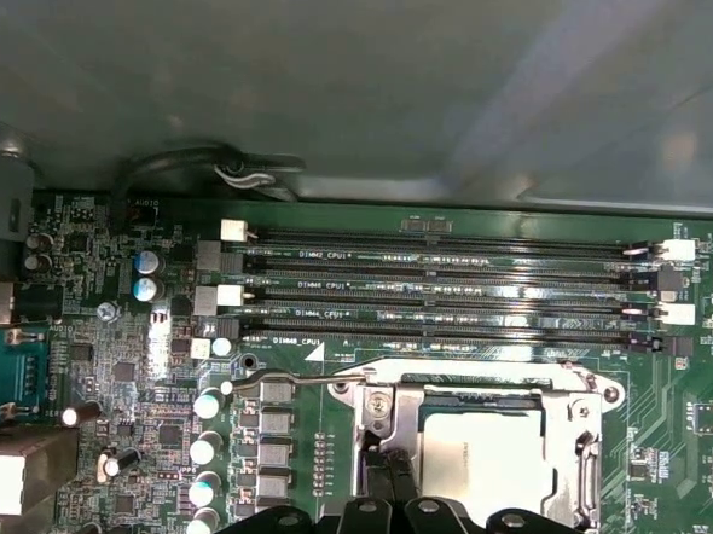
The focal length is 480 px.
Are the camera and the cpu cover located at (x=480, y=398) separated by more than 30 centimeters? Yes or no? No.
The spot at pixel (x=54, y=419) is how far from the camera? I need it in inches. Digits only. 6.3
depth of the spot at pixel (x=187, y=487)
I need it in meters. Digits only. 0.160
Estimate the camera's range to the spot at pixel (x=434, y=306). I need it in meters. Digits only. 0.165
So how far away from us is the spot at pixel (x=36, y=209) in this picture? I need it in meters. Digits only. 0.165
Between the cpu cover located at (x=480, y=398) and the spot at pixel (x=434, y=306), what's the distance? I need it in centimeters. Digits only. 3.4
